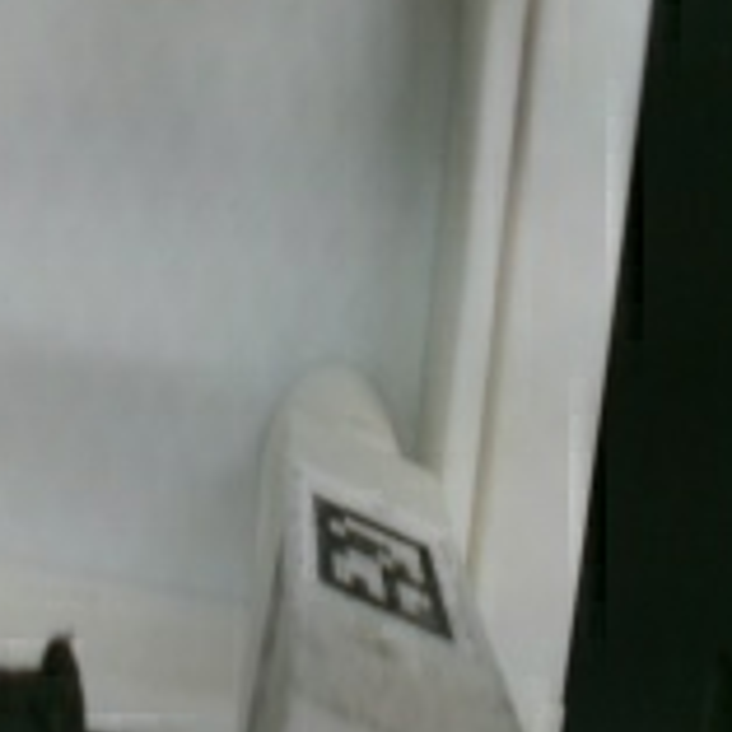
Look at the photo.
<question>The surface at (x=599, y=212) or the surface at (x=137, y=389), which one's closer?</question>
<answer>The surface at (x=599, y=212)</answer>
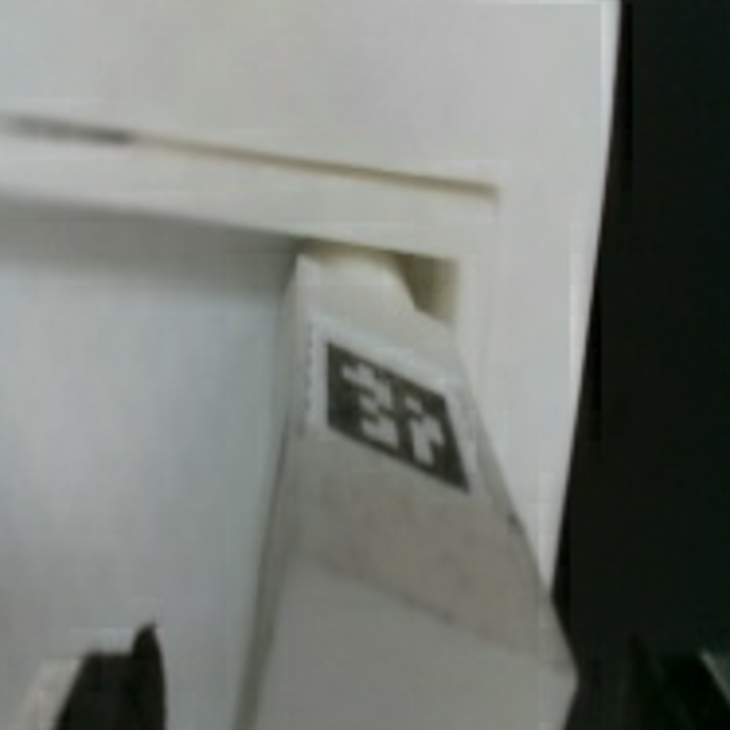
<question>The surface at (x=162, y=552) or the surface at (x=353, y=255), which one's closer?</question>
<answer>The surface at (x=353, y=255)</answer>
